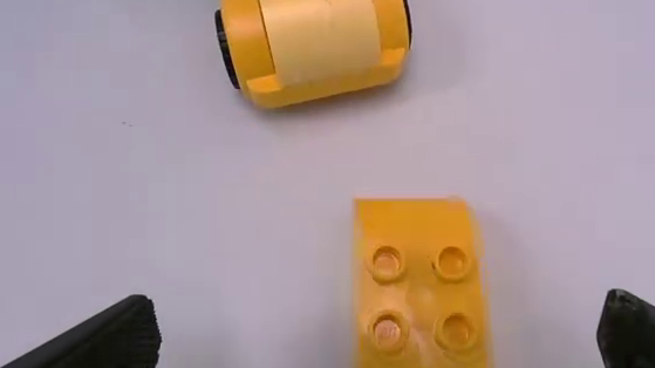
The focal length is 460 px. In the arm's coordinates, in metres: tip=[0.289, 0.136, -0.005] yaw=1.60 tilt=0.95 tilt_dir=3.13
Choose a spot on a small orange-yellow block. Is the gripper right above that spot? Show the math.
Small orange-yellow block: at (420, 334)
Going straight down, the gripper lands at: (375, 324)
Offset right in the image ≈ 0.010 m
Offset up in the image ≈ -0.002 m
Image right, in the arm's axes = (cos(yaw), sin(yaw)) = (cos(1.60), sin(1.60)) = (-0.029, 1.000)
Image up, in the arm's axes = (-sin(yaw), cos(yaw)) = (-1.000, -0.029)
Move = offset right × image right + offset up × image up = 0.010 × (-0.029, 1.000) + (-0.002) × (-1.000, -0.029) = (0.002, 0.010) m
New position = tip + move = (0.289, 0.136) + (0.002, 0.010) = (0.291, 0.146) m
Length of the move = √(0.002² + 0.010²) = 0.010 m
Lined up (within 0.02 m)? 0.010 < 0.02, so yes
